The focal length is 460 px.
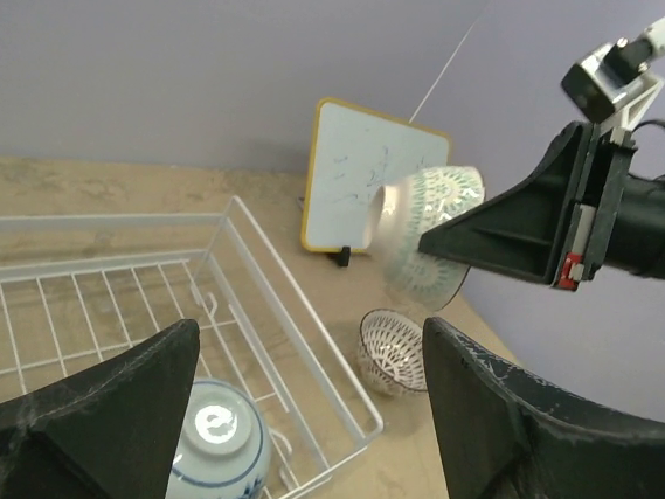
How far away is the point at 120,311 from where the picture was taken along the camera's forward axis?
1.471 feet

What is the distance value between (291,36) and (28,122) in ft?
1.14

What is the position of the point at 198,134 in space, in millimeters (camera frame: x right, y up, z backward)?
(-195, 166, -660)

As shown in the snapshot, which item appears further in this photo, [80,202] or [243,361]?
[80,202]

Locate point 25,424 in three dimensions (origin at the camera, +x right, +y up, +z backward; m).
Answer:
(-0.046, -0.026, -0.067)

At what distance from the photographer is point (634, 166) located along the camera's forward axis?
640 millimetres

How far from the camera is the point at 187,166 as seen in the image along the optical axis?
685 mm

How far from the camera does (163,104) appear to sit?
1.957 feet

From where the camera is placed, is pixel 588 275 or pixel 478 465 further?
pixel 588 275

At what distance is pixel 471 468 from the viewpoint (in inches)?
3.86

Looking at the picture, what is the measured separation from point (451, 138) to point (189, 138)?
0.44 meters

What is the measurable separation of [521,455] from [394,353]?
51.1 cm

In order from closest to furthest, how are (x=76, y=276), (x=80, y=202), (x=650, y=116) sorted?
1. (x=76, y=276)
2. (x=80, y=202)
3. (x=650, y=116)

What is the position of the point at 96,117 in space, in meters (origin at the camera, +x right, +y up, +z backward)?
(-0.291, 0.163, -0.558)

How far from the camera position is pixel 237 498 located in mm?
297

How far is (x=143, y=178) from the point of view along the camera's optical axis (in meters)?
0.61

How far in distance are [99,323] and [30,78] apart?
0.28 meters

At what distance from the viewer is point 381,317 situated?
560mm

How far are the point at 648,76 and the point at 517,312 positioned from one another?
55.9 centimetres

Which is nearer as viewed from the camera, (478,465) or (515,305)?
(478,465)

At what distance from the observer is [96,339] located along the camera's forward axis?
414 millimetres

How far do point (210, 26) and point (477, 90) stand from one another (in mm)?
478

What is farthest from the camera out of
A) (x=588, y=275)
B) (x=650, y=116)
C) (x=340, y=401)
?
(x=650, y=116)
